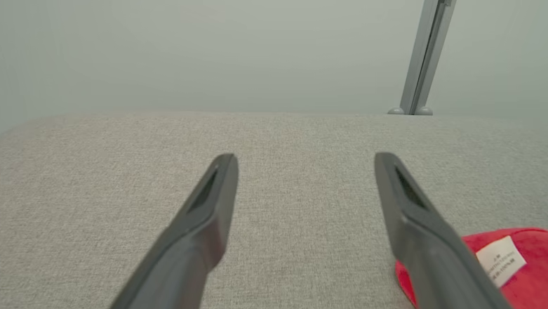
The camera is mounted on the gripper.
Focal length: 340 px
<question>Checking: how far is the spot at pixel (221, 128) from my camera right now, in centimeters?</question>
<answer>About 42.2 centimeters.</answer>
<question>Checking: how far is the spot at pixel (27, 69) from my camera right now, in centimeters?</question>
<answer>About 73.9 centimeters.</answer>
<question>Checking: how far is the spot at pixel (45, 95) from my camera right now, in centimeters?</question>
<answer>About 77.0 centimeters.</answer>
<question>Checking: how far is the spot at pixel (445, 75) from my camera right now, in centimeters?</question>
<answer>About 73.5 centimeters.</answer>
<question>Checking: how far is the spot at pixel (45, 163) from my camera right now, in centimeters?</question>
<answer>About 36.6 centimeters.</answer>
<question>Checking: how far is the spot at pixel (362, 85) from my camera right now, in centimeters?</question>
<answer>About 74.3 centimeters.</answer>
